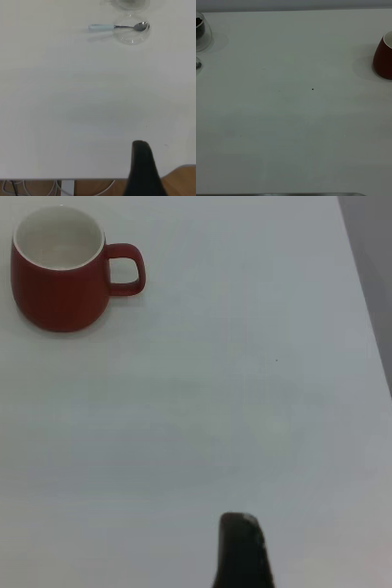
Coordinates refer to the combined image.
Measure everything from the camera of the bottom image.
Q: Planning a pinch grasp on the red cup at pixel (62, 274): how wide is it? [millimeters] No need to be exact.
A: 101 millimeters.
Q: Give me the range from the camera to the red cup at pixel (62, 274). [millimeters] No need to be exact.
A: 485 millimeters.
